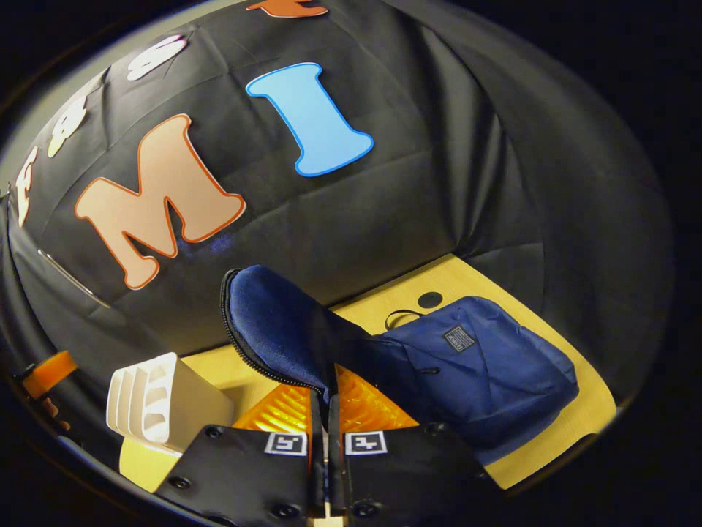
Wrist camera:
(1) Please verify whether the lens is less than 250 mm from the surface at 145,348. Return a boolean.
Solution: false
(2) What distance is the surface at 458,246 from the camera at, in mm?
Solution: 548 mm
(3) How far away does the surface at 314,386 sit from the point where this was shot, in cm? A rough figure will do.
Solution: 10 cm
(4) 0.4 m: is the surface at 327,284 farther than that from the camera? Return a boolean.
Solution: true
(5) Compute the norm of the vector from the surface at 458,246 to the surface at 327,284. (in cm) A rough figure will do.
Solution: 34 cm
